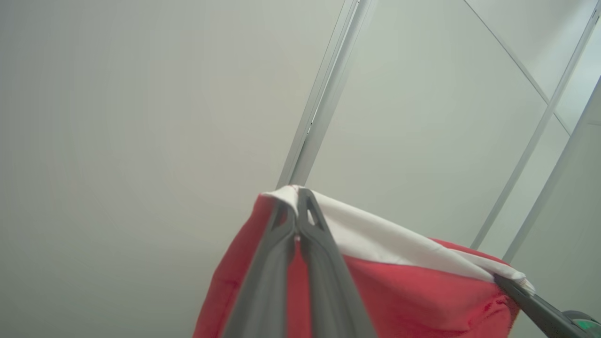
Question: Judging from the image, how far is the spot at pixel <180, 58> from the spot at pixel <407, 109>?
(A) 977 mm (B) 1585 mm (C) 371 mm (D) 602 mm
Answer: D

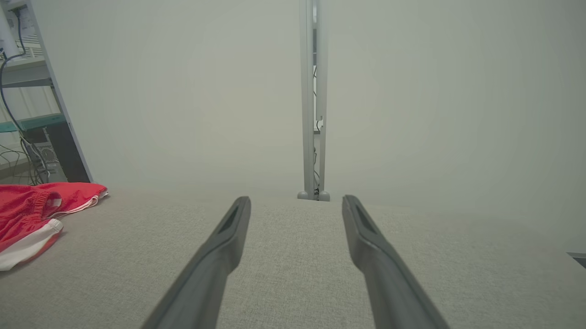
Question: Judging from the image, how far is the spot at pixel <101, 138> from the shelving at <44, 121>?
(A) 2249 mm (B) 610 mm (C) 4317 mm (D) 1172 mm
Answer: B

